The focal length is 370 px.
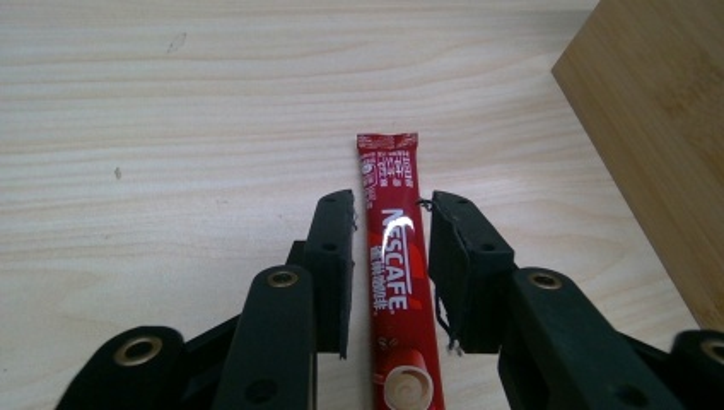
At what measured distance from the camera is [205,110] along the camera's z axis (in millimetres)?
172

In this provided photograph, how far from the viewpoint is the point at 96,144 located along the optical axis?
0.157m

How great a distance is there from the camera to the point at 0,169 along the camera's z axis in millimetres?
147

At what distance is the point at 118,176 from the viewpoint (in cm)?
15.1

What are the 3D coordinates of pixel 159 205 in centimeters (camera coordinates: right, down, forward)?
(-8.1, 0.0, 14.7)

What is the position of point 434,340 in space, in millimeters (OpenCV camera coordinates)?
(25, 47, 127)

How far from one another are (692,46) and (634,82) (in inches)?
0.97

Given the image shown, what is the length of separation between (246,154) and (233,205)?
2.6 cm

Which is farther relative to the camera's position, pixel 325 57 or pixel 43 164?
pixel 325 57

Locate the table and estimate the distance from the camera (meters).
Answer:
(169, 128), 0.165 meters

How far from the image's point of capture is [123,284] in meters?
0.131

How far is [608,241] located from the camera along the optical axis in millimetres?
162

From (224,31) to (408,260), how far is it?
0.519ft

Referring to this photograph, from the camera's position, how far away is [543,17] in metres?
0.236

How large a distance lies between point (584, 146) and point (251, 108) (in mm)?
166

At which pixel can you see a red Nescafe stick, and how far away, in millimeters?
(393,274), 135 millimeters

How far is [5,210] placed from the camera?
0.139m

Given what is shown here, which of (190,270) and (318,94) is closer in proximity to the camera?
(190,270)

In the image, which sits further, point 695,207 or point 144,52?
point 144,52
